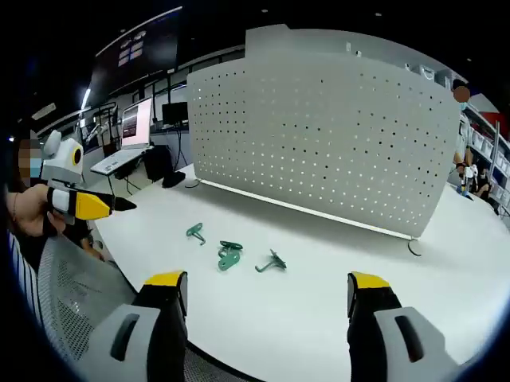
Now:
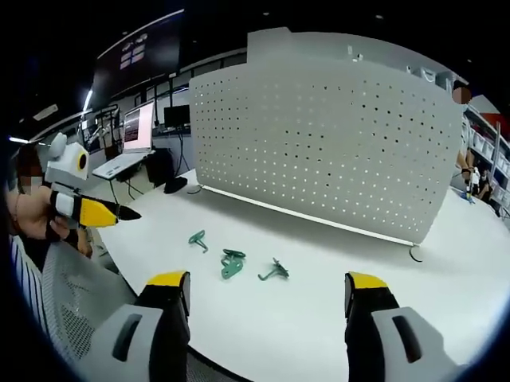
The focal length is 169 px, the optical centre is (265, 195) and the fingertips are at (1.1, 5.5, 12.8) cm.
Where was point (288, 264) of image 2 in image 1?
[285, 256]
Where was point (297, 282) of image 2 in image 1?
[295, 274]
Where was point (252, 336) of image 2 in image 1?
[249, 329]
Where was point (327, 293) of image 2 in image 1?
[325, 286]
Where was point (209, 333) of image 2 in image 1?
[208, 328]
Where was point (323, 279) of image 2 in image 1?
[321, 272]
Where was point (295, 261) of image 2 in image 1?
[293, 253]
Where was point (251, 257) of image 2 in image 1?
[248, 249]
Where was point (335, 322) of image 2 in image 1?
[336, 318]
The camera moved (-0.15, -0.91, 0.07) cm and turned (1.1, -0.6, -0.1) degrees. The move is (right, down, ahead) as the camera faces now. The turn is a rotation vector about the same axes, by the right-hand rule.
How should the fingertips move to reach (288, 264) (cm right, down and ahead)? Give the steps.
In image 1: (285, 256)
Lens distortion: small
Corrected for the turn = (285, 256) rotated by (-1.1, 0.6, 0.1) degrees = (287, 260)
Disparity in y = 260 − 264 = -4 px, too small to triangulate
Depth ≈ 29.0 cm
Right of the camera ≈ 4.3 cm
Down from the camera ≈ 12.7 cm
Offset = (right, down, depth) − fingertips = (4.3, 12.7, 29.0) − (1.1, 5.5, 12.8) = (3.2, 7.2, 16.2) cm
Between the fingers? no
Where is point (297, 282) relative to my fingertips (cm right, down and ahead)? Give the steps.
In image 1: (295, 274)
Lens distortion: too large to triangulate
Depth ≈ 25.6 cm
Right of the camera ≈ 5.5 cm
Down from the camera ≈ 14.7 cm
Offset = (right, down, depth) − fingertips = (5.5, 14.7, 25.6) − (1.1, 5.5, 12.8) = (4.4, 9.2, 12.8) cm
Between the fingers? no
